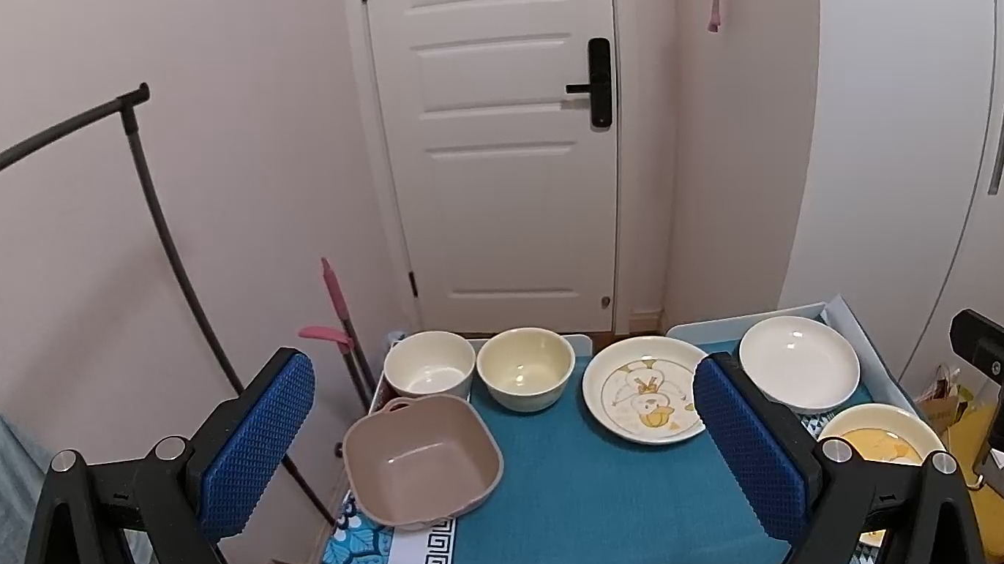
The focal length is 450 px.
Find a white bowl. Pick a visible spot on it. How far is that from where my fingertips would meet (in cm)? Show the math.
Where the fingertips would meet: pixel (505, 358), depth ~ 13.1 cm
White bowl: pixel (428, 372), depth ~ 59.0 cm
Forward = object depth - fingertip depth = 59.0 - 13.1 = 45.9 cm
Right of the fingertips ~ -10.7 cm
Down from the fingertips ~ 14.5 cm
Straight-line distance = sqrt(forward**2 + right**2 + down**2) = sqrt(45.9**2 + (-10.7)**2 + 14.5**2) = 49.3 cm
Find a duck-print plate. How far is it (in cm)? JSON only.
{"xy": [644, 390], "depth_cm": 53.7}
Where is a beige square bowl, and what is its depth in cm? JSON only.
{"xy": [422, 461], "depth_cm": 48.0}
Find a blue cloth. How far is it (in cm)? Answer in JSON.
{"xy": [579, 509], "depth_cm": 41.3}
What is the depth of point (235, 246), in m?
0.796
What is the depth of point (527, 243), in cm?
160.7
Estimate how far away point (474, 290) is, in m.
1.733
